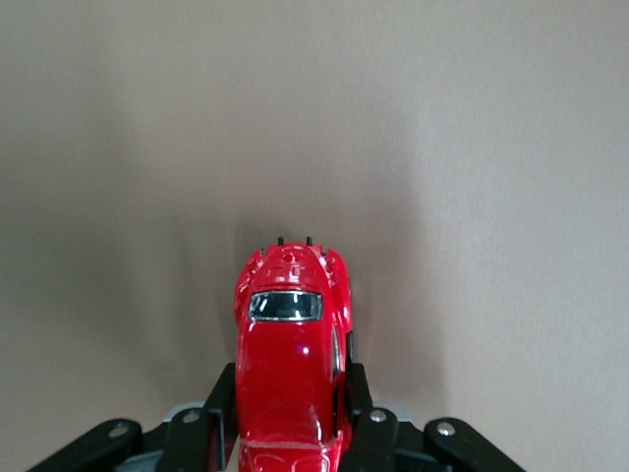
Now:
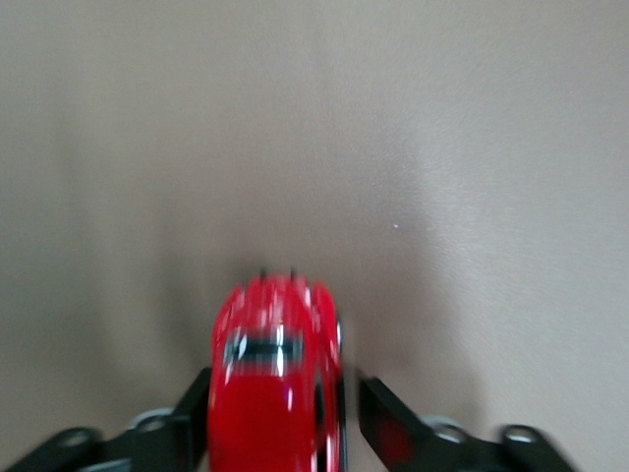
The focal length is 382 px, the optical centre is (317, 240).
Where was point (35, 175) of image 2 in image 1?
[103, 75]
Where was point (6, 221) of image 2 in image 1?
[74, 117]
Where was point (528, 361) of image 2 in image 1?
[533, 256]
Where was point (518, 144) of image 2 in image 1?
[540, 65]
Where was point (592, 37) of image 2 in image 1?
out of view
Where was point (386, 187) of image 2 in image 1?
[421, 99]
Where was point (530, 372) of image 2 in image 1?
[534, 266]
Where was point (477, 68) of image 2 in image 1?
out of view
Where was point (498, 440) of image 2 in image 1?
on the gripper
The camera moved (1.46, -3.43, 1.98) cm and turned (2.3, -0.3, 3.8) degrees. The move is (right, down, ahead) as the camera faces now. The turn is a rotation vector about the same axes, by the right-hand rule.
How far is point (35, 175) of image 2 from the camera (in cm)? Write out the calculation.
In image 1: (103, 75)
Lens distortion: small
Corrected for the turn = (103, 75) rotated by (-2.3, 0.3, -3.8) degrees = (99, 107)
Disparity in y = 107 - 175 = -68 px
Pixels from centre = 107 - 240 = -133 px
Depth = (focal length * move down - pixels from centre * move ahead) / disparity = (382 * (-3.43) - (-133) * 1.98) / (-68) = (-1310.26 - (-263.34)) / (-68) = -1046.92 / (-68) = 15.4 cm
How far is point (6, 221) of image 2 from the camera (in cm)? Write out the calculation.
In image 1: (74, 117)
Lens distortion: small
Corrected for the turn = (74, 117) rotated by (-2.3, 0.3, -3.8) degrees = (72, 150)
Disparity in y = 150 - 221 = -71 px
Pixels from centre = 150 - 240 = -90 px
Depth = (focal length * move down - pixels from centre * move ahead) / disparity = (382 * (-3.43) - (-90) * 1.98) / (-71) = (-1310.26 - (-178.2)) / (-71) = -1132.06 / (-71) = 15.9 cm
